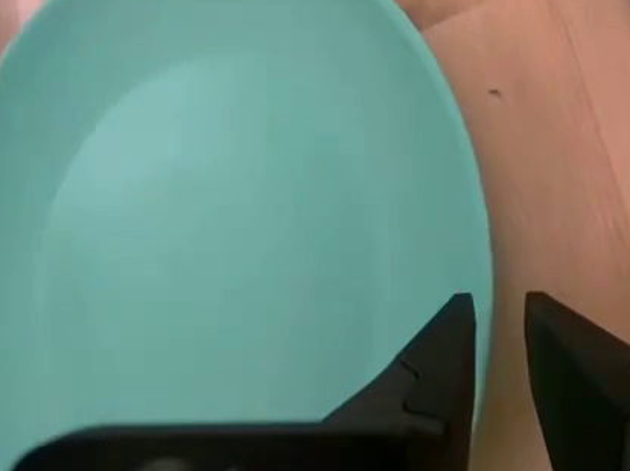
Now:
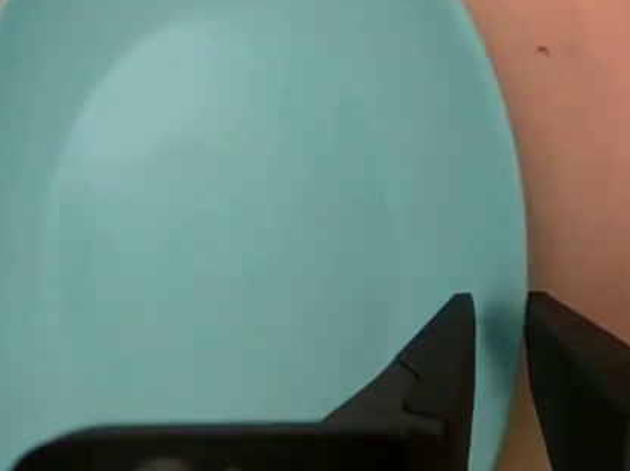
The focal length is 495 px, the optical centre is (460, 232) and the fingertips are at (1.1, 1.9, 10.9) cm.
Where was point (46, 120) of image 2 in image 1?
[43, 154]
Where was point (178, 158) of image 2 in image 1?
[170, 188]
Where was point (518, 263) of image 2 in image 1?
[484, 273]
